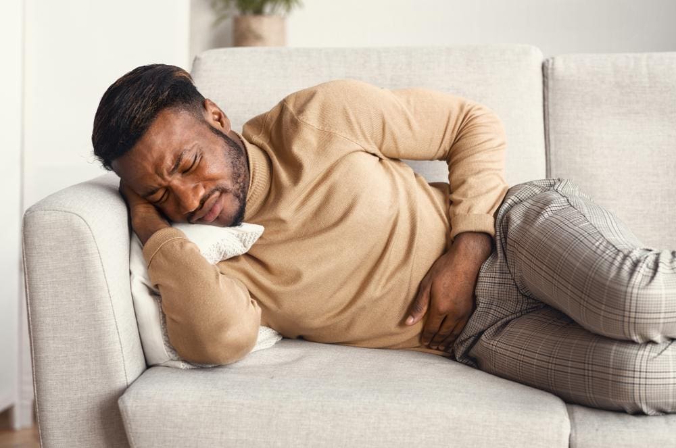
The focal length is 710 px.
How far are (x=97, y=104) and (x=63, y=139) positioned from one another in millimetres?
156

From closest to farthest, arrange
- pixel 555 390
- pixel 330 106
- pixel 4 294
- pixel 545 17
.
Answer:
pixel 555 390 < pixel 330 106 < pixel 4 294 < pixel 545 17

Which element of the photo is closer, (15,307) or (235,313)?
(235,313)

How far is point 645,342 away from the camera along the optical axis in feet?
3.57

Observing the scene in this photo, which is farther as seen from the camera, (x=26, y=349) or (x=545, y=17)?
(x=545, y=17)

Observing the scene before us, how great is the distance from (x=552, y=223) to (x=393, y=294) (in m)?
0.33

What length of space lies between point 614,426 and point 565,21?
92.7 inches

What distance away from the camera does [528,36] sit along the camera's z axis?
308cm

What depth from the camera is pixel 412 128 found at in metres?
1.52

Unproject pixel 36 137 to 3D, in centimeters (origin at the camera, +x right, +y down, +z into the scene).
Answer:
(-95, -27, 225)

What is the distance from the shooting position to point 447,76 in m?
1.76

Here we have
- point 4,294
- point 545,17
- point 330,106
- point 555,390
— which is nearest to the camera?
point 555,390

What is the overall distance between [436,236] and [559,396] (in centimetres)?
41

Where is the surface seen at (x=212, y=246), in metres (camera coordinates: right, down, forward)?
(-0.23, 0.04, 1.32)

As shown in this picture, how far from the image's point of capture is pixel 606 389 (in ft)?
3.55

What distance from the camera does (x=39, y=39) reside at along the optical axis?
224 cm

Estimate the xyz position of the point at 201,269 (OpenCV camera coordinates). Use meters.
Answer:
(-0.23, 0.08, 1.22)

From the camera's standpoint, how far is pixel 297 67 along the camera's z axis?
180cm

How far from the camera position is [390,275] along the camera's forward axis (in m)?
1.40

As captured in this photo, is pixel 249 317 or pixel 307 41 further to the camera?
pixel 307 41

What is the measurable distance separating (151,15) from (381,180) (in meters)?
1.32

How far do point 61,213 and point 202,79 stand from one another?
29.7 inches

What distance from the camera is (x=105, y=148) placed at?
1299mm
